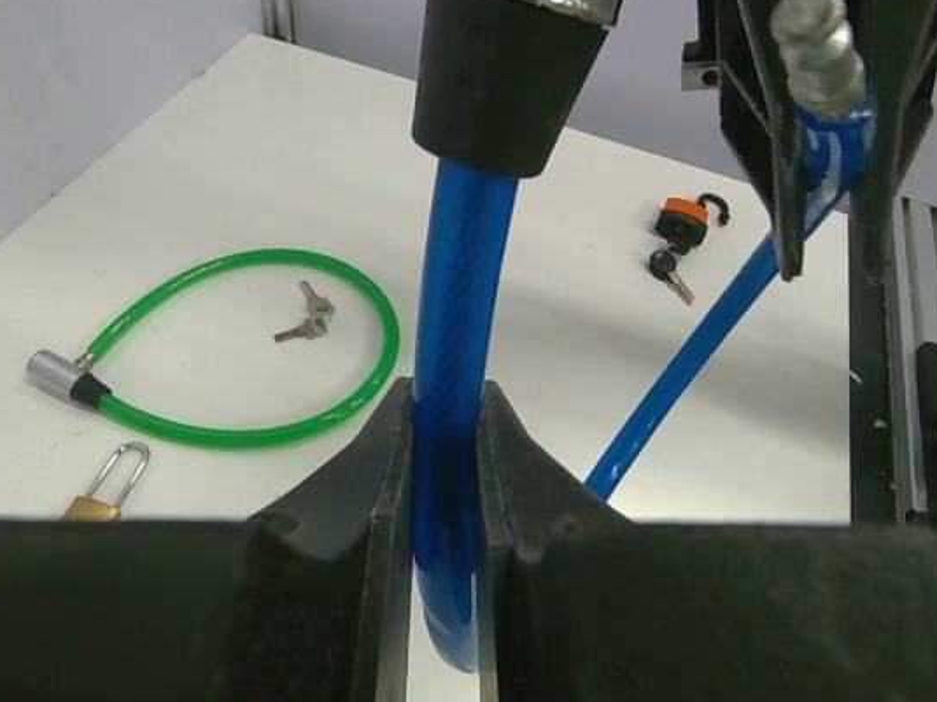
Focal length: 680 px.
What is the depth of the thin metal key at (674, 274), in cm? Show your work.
Real span: about 4.9 cm
Edges: (653, 253), (692, 293)
Apparent span = sqrt((692 - 653)^2 + (293 - 253)^2) = 56 px
Depth = focal length * real span / apparent span = 680 * 4.9 / 56 = 59.5 cm
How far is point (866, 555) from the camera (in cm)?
3.3
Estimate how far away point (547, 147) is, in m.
0.09
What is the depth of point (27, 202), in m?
0.58
